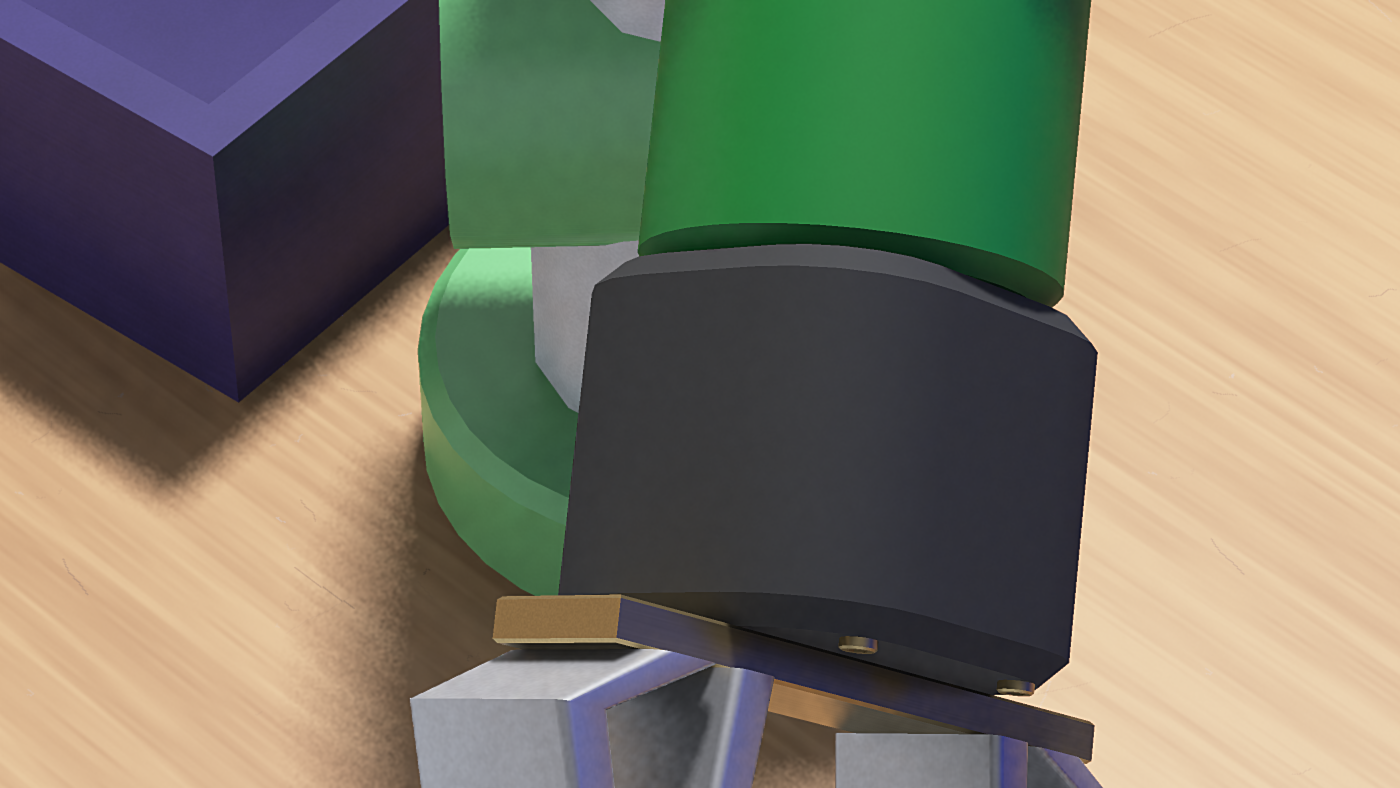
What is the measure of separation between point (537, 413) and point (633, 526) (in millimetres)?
406

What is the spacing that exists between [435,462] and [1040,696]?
0.461 feet

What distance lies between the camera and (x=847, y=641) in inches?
24.01

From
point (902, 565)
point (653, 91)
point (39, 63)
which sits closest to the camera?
point (902, 565)

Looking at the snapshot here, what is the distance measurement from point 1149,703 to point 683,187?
0.405 metres

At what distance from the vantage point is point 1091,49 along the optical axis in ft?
3.806

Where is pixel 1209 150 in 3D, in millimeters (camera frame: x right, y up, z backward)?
(120, 57, -1135)

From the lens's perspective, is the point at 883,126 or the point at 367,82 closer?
the point at 883,126

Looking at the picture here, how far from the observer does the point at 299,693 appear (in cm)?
101.8

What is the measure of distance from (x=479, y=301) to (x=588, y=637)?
459 millimetres

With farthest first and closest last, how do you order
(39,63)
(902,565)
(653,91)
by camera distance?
(39,63)
(653,91)
(902,565)

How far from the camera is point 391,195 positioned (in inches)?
42.92

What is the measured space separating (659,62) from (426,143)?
1.463ft

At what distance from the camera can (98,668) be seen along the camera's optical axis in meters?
1.023

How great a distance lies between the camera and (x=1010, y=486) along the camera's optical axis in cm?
62.6

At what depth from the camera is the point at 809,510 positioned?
607 millimetres

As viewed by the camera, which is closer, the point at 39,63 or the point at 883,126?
the point at 883,126

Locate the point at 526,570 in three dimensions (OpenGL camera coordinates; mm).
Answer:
(-37, -38, -1028)

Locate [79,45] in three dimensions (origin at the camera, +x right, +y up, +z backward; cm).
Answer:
(-13.5, 7.6, -104.9)

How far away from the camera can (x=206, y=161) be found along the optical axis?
1026 mm

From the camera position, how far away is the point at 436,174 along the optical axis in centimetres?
110.2

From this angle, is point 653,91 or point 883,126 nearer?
point 883,126

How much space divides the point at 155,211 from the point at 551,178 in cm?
13.7
